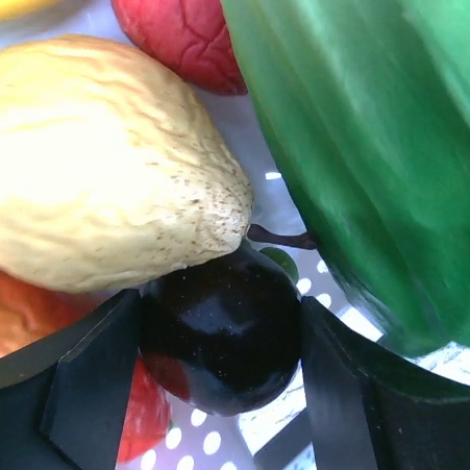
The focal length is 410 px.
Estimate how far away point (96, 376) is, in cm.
10.3
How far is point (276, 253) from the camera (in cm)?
18.7
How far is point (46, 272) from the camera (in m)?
0.097
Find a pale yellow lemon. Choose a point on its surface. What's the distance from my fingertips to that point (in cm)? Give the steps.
Where the fingertips would meet: at (216, 306), depth ≈ 14.9 cm
Pale yellow lemon: at (80, 162), depth ≈ 8.8 cm
Ahead = object depth − fingertip depth = 8.8 − 14.9 = -6.1 cm
Right of the fingertips ≈ -2.7 cm
Down from the fingertips ≈ -3.9 cm
Distance = √(ahead² + right² + down²) = √((-6.1)² + (-2.7)² + (-3.9)²) = 7.7 cm
